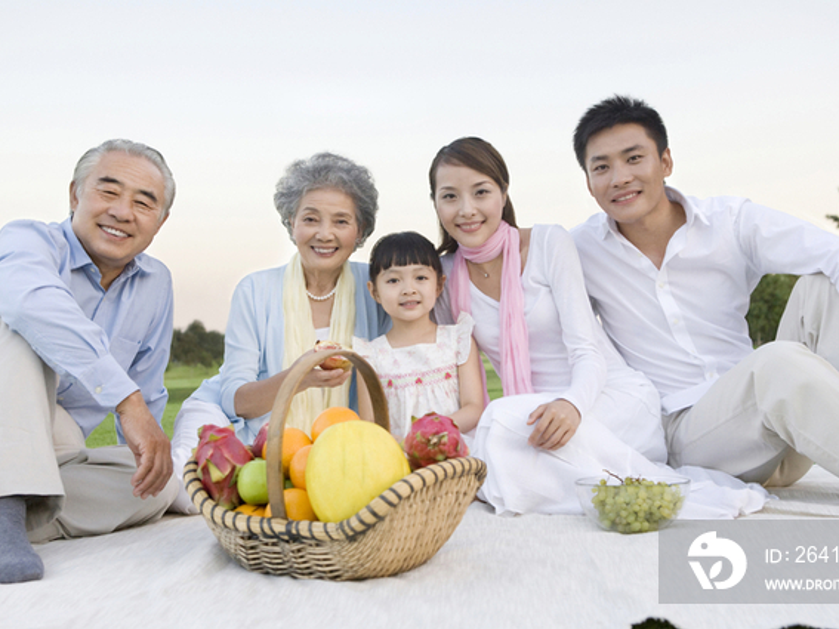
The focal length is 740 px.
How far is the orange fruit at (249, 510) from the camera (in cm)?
220.1
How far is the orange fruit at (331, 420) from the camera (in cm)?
239.6
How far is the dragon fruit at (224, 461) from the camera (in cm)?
218.9
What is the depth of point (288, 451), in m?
2.33
